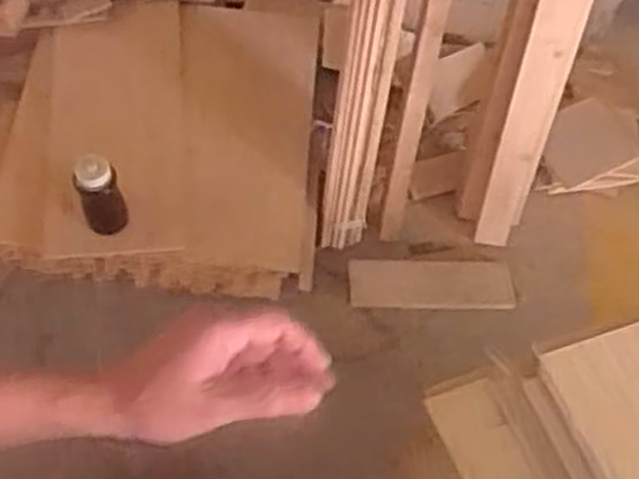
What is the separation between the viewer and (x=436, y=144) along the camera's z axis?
193.8 cm

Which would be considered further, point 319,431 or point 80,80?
point 80,80

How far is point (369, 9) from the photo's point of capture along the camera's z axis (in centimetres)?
155.3

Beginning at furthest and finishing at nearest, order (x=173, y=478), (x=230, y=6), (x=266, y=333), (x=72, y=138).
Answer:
(x=230, y=6)
(x=72, y=138)
(x=173, y=478)
(x=266, y=333)

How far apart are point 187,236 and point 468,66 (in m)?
0.828

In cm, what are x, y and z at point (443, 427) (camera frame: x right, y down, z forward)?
(7.8, 11.8, 54.3)

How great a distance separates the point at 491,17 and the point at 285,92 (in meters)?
0.549

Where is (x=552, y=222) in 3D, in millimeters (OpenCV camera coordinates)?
(487, -35, 1812)

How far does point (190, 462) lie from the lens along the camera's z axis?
1.543 m

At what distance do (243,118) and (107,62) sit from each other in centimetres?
33.7

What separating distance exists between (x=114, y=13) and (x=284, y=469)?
109.3 cm

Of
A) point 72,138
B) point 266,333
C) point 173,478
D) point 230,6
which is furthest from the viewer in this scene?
point 230,6

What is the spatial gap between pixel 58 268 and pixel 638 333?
1.296m

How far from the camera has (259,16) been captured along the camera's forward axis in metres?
1.987

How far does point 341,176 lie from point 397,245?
0.182 m

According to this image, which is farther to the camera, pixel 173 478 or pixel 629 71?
pixel 629 71

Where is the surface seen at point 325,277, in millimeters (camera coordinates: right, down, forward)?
(12, 75, 1698)

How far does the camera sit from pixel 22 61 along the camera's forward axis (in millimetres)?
1899

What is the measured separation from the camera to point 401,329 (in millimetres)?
1638

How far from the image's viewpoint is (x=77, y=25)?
1.914 m

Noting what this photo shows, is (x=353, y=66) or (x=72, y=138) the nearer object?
(x=353, y=66)

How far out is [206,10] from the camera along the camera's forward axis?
6.435ft

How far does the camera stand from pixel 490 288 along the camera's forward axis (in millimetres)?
1695
